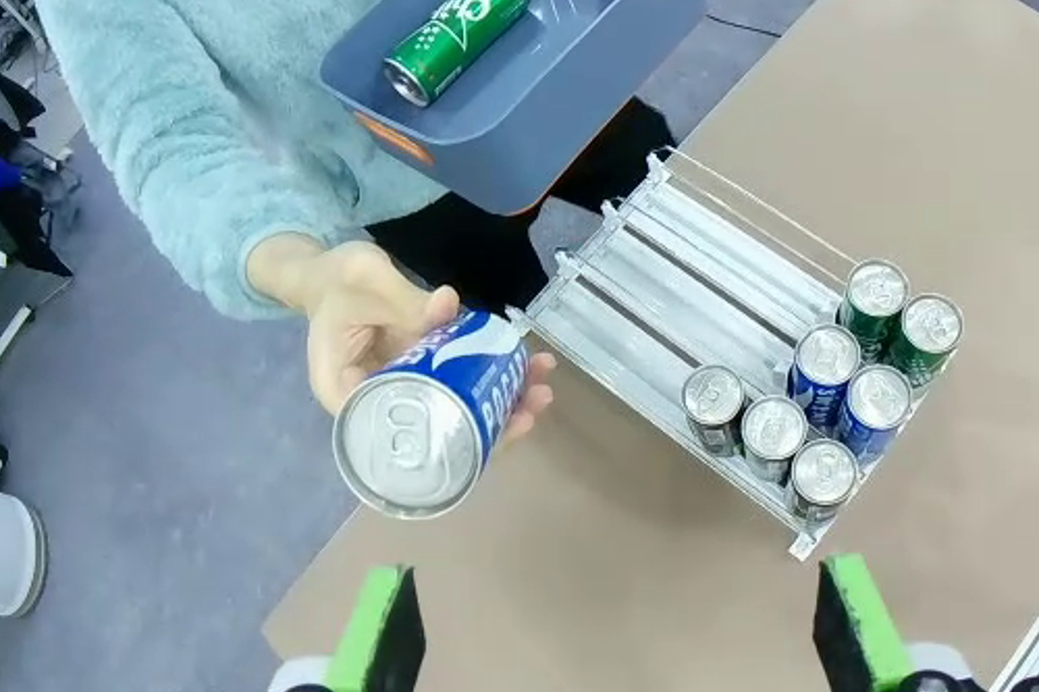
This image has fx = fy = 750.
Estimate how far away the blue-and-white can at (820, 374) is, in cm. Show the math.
Real span ≈ 4.4 cm
Edge pixels: (794, 363), (846, 385)
Apparent span = √((846 − 794)² + (385 − 363)²) = 56 px
Depth = focal length × real span ÷ apparent span = 750 × 4.4 ÷ 56 = 58.9 cm
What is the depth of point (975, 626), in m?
0.599
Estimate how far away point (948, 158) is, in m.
0.768
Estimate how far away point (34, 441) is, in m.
1.896
